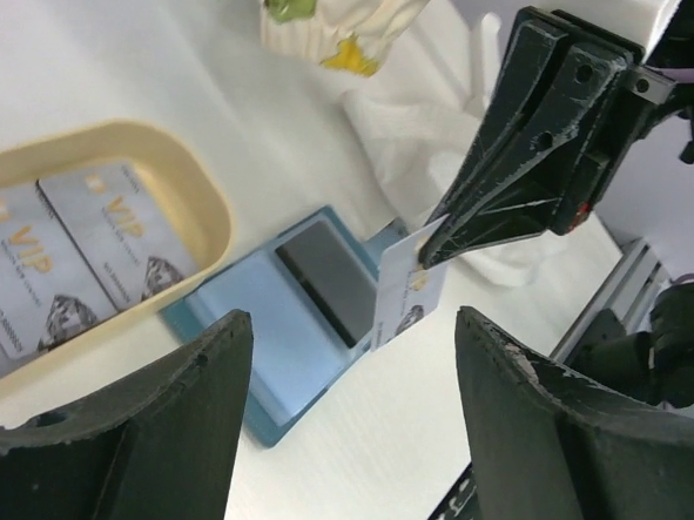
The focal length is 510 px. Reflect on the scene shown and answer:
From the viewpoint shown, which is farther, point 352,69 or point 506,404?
point 352,69

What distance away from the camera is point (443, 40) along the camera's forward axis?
621 millimetres

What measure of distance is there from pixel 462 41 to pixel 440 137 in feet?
0.809

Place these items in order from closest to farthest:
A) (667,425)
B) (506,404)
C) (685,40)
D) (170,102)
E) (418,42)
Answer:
(667,425), (506,404), (685,40), (170,102), (418,42)

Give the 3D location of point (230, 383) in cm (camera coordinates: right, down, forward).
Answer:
(-2.8, 2.9, 12.1)

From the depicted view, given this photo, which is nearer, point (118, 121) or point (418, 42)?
point (118, 121)

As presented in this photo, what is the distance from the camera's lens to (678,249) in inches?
27.08

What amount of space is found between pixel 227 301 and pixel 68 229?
0.310 ft

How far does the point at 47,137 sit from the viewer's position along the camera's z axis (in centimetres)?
26.0

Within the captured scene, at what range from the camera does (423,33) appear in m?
0.599

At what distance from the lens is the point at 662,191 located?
0.670 meters

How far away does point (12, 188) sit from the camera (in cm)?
26.8

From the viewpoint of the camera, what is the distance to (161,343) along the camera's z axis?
29.0 centimetres

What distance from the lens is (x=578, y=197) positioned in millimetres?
260

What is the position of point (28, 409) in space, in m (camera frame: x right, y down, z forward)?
(-0.151, 0.071, 0.243)

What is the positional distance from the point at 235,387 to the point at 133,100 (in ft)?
0.938

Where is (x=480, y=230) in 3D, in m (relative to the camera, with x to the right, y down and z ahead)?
(0.070, -0.015, 0.262)

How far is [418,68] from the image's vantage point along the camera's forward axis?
0.561 metres

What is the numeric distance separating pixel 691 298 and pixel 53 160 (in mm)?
477

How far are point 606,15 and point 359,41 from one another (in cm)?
12.5

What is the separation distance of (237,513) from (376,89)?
39.0cm

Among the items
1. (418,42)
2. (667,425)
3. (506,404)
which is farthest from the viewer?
(418,42)
